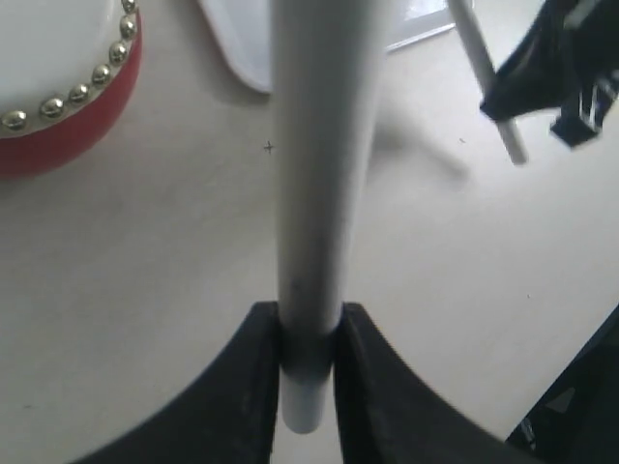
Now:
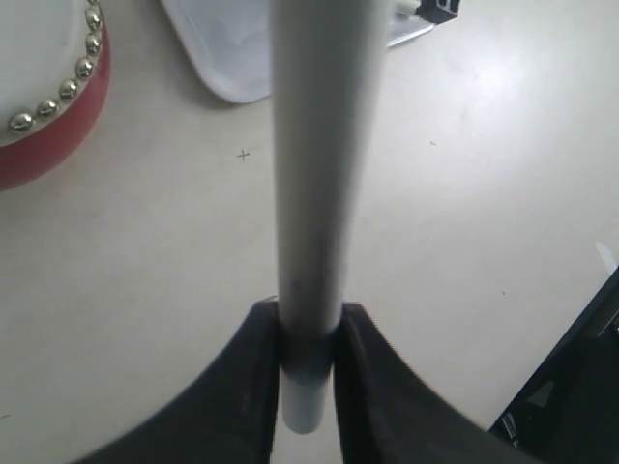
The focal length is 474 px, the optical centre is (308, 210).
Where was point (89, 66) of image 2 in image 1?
[123, 50]
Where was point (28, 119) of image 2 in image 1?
[59, 104]
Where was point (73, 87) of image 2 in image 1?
[105, 72]
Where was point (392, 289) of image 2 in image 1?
[415, 289]
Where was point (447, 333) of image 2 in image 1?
[469, 336]
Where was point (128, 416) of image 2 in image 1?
[147, 408]
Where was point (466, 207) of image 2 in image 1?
[494, 207]
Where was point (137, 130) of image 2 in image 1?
[164, 117]
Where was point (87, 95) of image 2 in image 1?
[119, 80]
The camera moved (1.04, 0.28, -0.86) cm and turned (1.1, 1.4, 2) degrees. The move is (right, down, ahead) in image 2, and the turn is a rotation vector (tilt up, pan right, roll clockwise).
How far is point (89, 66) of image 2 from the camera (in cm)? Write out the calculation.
In image 1: (123, 50)
Lens distortion: small
Without the rotation = (123, 50) rotated by (-1.1, -1.4, -2) degrees = (105, 65)
Shift in x = 105 - 89 = 16 px
Pixels from centre = 105 - 308 = -203 px
Depth = (focal length × move right - pixels from centre × move ahead) / shift = (474 × 1.04 - (-203) × (-0.86)) / 16 = (492.96 - 174.58) / 16 = 318.38 / 16 = 19.9 cm
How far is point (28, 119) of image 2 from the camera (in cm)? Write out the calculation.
In image 1: (59, 104)
Lens distortion: small
Without the rotation = (59, 104) rotated by (-1.1, -1.4, -2) degrees = (42, 121)
Shift in x = 42 - 28 = 14 px
Pixels from centre = 42 - 308 = -266 px
Depth = (focal length × move right - pixels from centre × move ahead) / shift = (474 × 1.04 - (-266) × (-0.86)) / 14 = (492.96 - 228.76) / 14 = 264.2 / 14 = 18.9 cm
